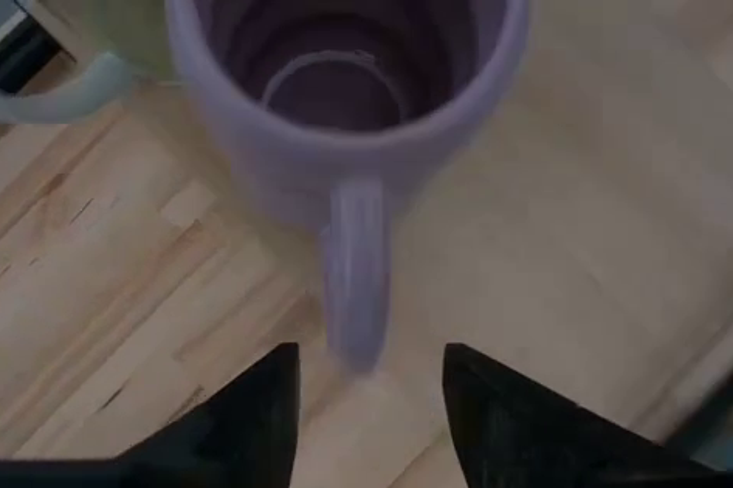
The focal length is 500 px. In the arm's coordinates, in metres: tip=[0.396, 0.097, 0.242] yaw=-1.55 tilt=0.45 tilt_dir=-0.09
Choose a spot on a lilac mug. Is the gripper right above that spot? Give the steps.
Lilac mug: at (327, 146)
Going straight down, the gripper lands at: (330, 346)
Offset right in the image ≈ -0.011 m
Offset up in the image ≈ 0.049 m
Image right, in the arm's axes = (cos(yaw), sin(yaw)) = (cos(-1.55), sin(-1.55)) = (0.021, -1.000)
Image up, in the arm's axes = (-sin(yaw), cos(yaw)) = (1.000, 0.021)
Move = offset right × image right + offset up × image up = -0.011 × (0.021, -1.000) + 0.049 × (1.000, 0.021) = (0.049, 0.012) m
Target = tip + move = (0.396, 0.097) + (0.049, 0.012) = (0.445, 0.109) m
Distance to move = √(0.049² + 0.012²) = 0.050 m
Lined up (within 0.02 m)? 0.050 ≥ 0.02, so no
